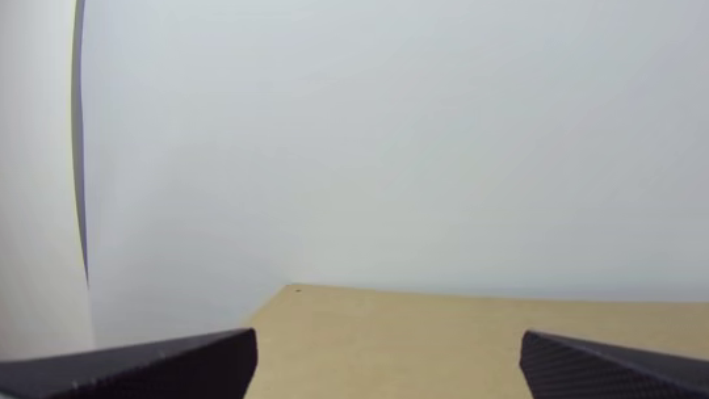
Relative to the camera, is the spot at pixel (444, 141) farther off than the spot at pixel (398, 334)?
Yes.

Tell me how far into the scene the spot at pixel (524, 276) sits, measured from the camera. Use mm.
542 mm.

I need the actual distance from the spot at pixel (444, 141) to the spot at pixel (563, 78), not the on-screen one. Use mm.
170 mm.

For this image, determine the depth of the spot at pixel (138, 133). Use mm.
625 mm.

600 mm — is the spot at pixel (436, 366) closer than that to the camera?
Yes.

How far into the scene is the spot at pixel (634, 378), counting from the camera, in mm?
57 mm.

